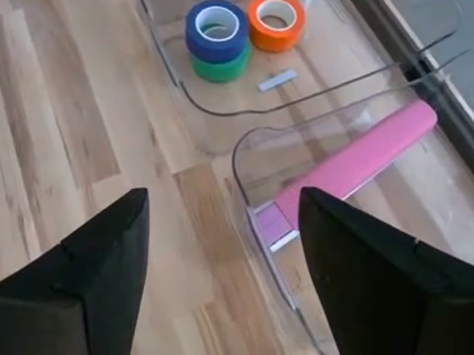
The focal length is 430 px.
remaining end effector advance to the green roll @ (224, 72) in meters? Digits only.
0.334
How far does the arm still need to advance before the fingertips are even with the blue roll @ (215, 17) in meters? Digits only.
0.344
For the hand to aim right at the blue roll @ (215, 17), up or down according to its camera?
up
